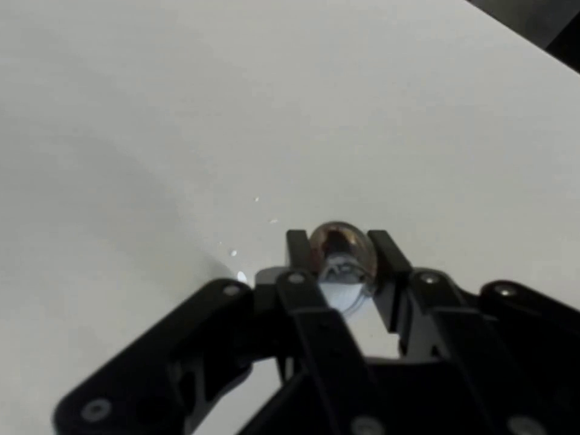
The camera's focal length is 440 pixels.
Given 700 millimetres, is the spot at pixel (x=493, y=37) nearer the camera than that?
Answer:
Yep.
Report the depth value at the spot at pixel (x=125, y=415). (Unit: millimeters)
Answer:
77
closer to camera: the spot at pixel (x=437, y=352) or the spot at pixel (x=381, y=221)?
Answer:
spot at pixel (x=437, y=352)
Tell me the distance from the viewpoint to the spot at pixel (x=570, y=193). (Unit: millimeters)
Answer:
260
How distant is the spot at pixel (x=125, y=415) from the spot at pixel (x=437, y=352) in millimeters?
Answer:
69
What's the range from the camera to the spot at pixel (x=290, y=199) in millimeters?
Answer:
287
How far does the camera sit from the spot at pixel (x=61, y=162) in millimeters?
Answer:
318
